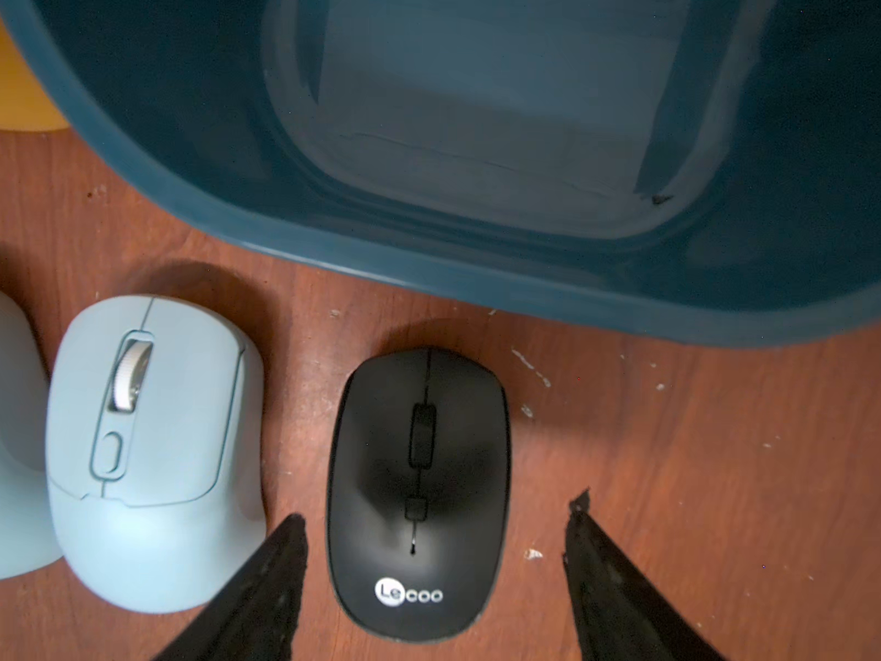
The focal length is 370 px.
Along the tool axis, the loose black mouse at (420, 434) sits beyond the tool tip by 0.9 in.
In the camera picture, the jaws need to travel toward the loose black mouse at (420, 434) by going up.
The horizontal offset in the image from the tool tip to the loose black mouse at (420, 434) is 0.3 in to the left.
